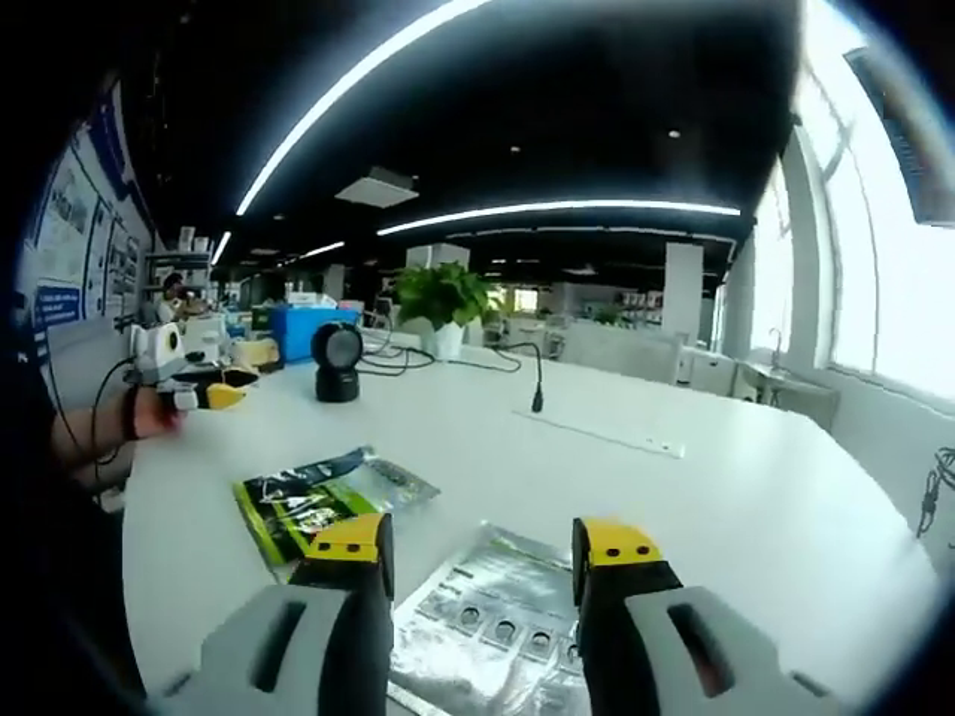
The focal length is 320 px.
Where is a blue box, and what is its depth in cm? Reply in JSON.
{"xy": [296, 324], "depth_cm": 68.6}
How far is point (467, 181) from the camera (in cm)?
362.1
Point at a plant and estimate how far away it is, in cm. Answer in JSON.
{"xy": [442, 294], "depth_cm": 92.4}
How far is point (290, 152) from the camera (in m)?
2.49
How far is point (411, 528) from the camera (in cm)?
22.5
